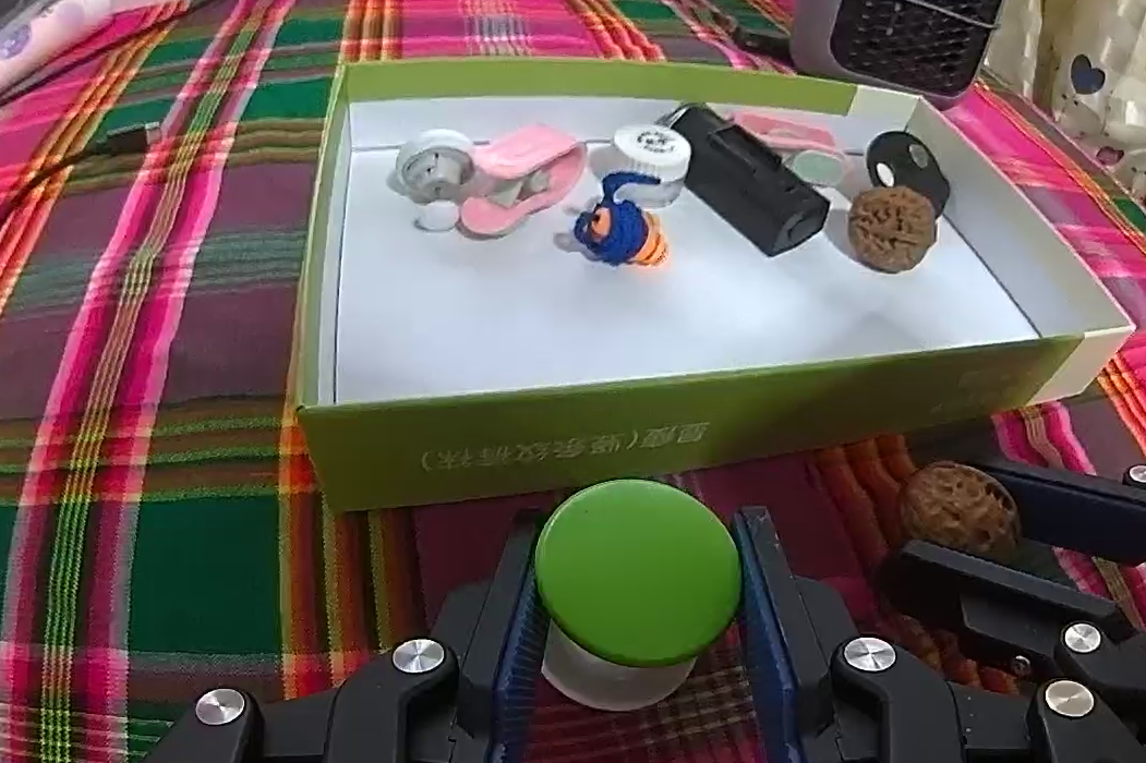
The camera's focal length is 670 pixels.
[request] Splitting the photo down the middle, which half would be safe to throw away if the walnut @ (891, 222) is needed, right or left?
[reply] Left.
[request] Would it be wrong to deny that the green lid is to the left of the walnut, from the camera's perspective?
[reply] Yes.
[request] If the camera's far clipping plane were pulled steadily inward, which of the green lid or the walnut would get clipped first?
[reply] The walnut.
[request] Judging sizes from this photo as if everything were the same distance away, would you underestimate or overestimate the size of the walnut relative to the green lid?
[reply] Underestimate.
